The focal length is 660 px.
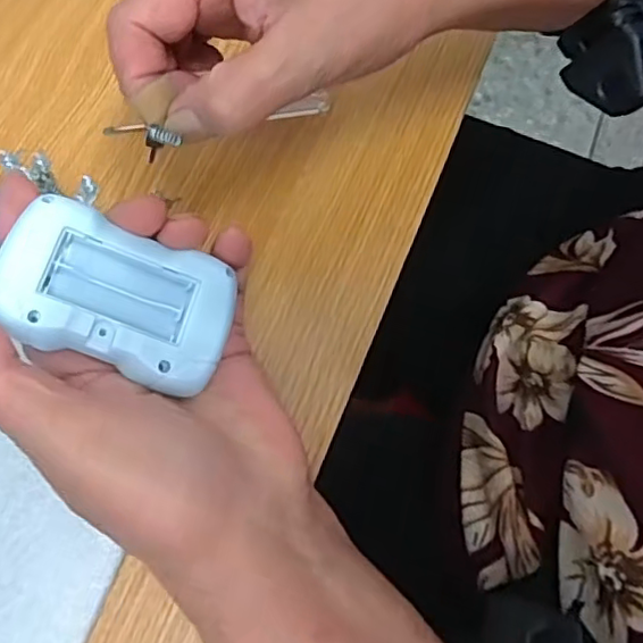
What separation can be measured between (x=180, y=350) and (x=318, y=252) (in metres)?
0.117

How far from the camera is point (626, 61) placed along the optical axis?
27.2 cm

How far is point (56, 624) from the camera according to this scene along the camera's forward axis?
0.870 ft

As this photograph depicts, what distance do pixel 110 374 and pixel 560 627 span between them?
0.155 metres

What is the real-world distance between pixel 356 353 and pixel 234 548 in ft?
0.423

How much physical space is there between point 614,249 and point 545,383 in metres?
0.092

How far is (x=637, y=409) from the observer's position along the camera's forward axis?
0.984ft

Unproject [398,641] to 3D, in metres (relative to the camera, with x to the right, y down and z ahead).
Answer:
(0.021, 0.101, 0.246)

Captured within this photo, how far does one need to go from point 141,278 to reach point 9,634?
14.9cm

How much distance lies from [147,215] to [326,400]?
124 mm

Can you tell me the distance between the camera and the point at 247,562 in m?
0.212

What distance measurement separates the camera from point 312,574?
0.230m

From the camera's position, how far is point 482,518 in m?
0.359

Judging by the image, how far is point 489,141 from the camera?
21.06 inches

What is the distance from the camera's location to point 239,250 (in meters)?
0.244

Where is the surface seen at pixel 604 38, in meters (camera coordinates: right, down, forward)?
(0.112, -0.118, 0.280)

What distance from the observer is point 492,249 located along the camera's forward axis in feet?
1.760

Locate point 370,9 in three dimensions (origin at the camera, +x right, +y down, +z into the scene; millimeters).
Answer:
(16, -105, 213)
